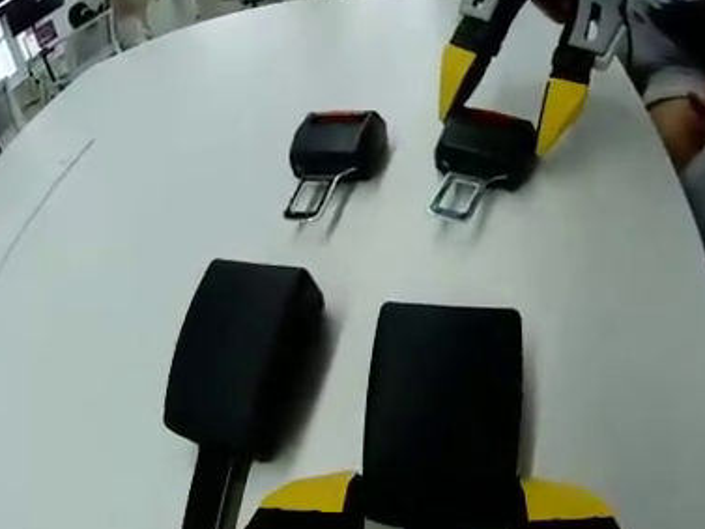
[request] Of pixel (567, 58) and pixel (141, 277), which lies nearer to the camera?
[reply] Pixel (567, 58).
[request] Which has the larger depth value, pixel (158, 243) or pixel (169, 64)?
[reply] Pixel (169, 64).
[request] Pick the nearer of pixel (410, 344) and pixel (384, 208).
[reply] Pixel (410, 344).
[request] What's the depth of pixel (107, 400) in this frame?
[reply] 17 cm.
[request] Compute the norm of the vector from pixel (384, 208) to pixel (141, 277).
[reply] 15 cm.
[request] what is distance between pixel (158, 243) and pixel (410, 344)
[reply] 18 cm.
